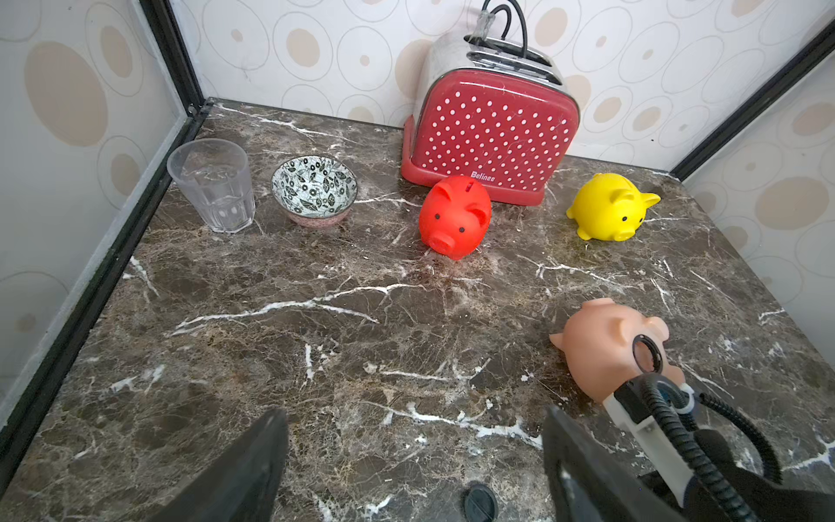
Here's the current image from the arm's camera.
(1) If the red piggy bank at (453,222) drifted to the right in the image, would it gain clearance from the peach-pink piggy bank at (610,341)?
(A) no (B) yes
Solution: A
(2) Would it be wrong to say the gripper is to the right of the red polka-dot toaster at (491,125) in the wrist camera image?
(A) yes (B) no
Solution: A
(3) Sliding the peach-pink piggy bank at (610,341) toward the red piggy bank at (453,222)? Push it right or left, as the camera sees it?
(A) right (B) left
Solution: B
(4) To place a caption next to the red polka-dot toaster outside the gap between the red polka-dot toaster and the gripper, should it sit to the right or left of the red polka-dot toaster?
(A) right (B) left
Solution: A
